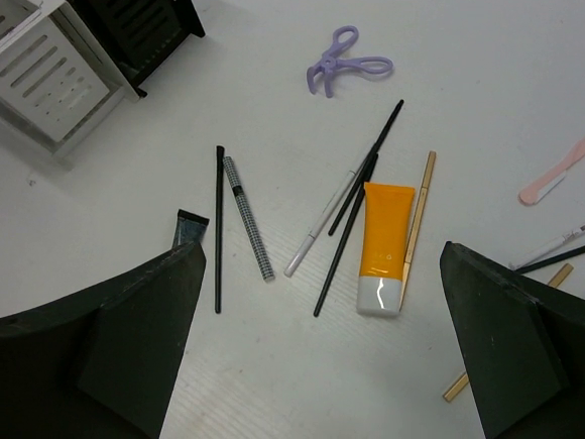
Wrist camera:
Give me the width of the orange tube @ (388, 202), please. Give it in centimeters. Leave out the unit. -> 3.4
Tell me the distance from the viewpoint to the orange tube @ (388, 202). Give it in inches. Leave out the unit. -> 13.9
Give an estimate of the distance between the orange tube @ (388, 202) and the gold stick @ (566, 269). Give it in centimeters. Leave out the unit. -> 15.6
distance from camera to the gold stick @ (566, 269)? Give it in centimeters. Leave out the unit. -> 32.6
